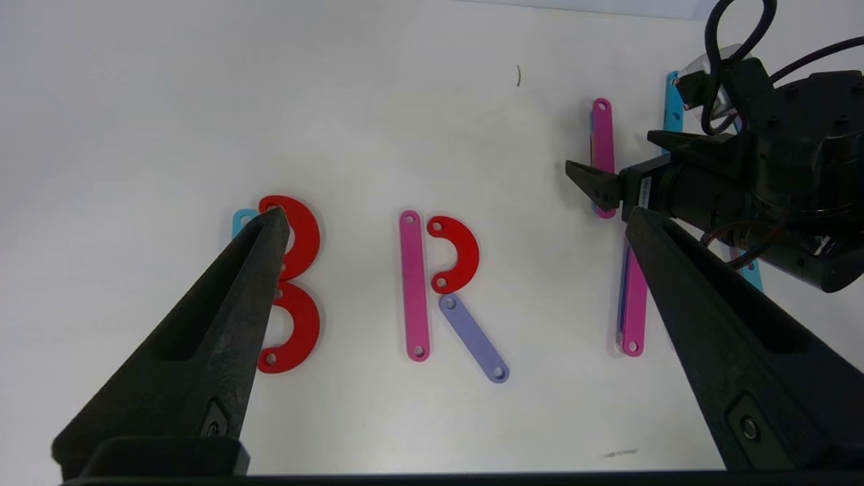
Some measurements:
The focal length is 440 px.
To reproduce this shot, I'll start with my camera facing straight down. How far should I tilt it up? 18°.
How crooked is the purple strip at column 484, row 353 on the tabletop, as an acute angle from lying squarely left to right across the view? 54°.
